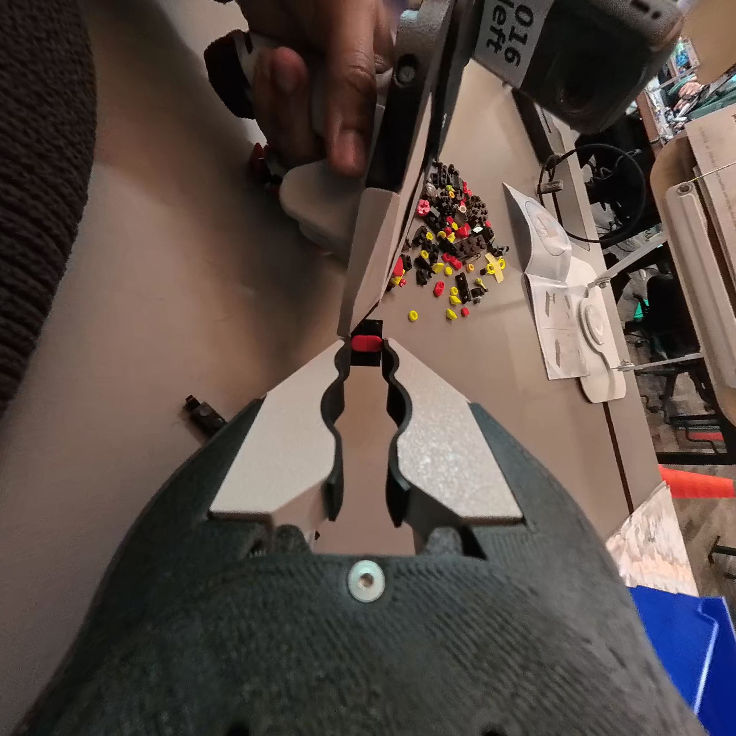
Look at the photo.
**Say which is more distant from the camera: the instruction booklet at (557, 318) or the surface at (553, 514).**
That would be the instruction booklet at (557, 318).

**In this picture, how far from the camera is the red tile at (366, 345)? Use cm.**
About 14.8 cm from the camera.

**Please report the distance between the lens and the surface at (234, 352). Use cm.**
That's 16.7 cm.

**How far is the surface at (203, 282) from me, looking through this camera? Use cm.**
Its depth is about 16.5 cm.

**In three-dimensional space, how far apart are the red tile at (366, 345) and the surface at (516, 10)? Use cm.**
Best guess: 15.9 cm.

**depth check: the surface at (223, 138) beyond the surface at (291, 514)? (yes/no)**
Yes

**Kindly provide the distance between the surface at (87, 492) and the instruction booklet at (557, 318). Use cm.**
Somewhere around 47.0 cm.

